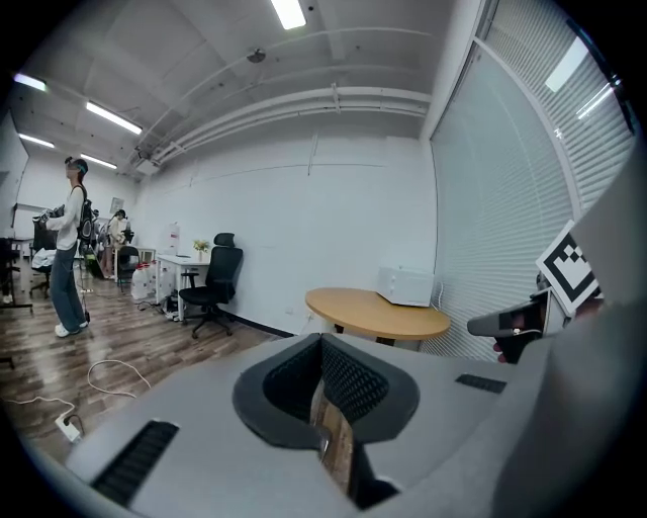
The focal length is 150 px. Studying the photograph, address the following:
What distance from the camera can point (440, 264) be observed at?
3.548ft

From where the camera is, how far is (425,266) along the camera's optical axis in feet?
4.708

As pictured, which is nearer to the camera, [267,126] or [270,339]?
[270,339]

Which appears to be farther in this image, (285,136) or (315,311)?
(285,136)

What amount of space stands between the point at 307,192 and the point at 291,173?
37.8 cm

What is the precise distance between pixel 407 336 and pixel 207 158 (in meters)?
3.774

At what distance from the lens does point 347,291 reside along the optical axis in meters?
1.342

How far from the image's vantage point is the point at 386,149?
5.004ft

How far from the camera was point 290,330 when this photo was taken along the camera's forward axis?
1732 millimetres

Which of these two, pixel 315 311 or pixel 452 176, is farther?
pixel 452 176

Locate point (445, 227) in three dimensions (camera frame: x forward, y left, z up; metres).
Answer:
(1.036, -1.009, 0.280)

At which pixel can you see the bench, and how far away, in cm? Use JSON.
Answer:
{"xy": [376, 311], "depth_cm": 83.5}

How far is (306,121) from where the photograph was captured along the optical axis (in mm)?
1753

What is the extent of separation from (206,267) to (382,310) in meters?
2.209

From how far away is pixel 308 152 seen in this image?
5.675 feet

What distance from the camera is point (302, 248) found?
171.2 centimetres

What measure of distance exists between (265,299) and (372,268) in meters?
1.325

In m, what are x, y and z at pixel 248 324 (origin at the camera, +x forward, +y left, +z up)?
(1.859, 0.996, -0.852)
